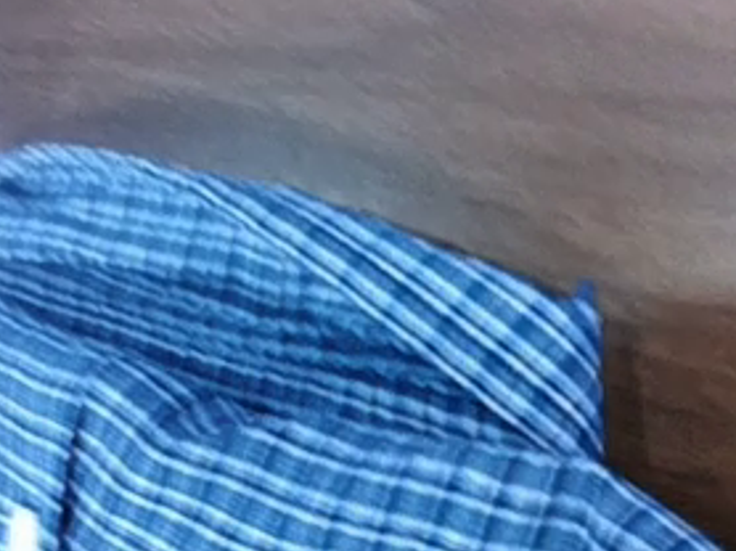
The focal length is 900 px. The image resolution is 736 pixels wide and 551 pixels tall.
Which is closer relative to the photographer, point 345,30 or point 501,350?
point 501,350

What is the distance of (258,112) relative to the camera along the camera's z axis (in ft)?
0.606

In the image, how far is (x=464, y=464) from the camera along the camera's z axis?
12.7 centimetres

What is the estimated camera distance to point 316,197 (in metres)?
0.174

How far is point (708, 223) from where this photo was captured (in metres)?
0.140

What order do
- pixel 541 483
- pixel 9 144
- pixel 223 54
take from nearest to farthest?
pixel 541 483 → pixel 223 54 → pixel 9 144

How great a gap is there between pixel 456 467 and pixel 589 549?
23 mm

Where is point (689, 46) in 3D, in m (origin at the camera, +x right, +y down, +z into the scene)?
(0.055, -0.040, 0.146)

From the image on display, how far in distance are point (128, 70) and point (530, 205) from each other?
106mm

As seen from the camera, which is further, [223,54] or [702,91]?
[223,54]

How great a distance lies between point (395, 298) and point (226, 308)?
0.124ft

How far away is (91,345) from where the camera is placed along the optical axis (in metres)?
0.163

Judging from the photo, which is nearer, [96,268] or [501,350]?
[501,350]

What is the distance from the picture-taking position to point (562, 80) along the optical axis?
0.510 ft

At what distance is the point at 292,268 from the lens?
15.8 centimetres

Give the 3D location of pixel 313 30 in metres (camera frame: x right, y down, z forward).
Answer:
(-0.012, -0.051, 0.182)

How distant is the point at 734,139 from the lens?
14.0cm

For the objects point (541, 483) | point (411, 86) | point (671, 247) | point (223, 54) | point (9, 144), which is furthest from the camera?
point (9, 144)

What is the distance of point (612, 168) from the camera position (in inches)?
5.86

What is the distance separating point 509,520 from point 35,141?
0.156 metres

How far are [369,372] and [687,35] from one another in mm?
80

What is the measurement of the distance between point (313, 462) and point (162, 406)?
2.8 cm

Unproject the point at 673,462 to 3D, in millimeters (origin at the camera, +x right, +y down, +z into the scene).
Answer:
(49, 30, 136)
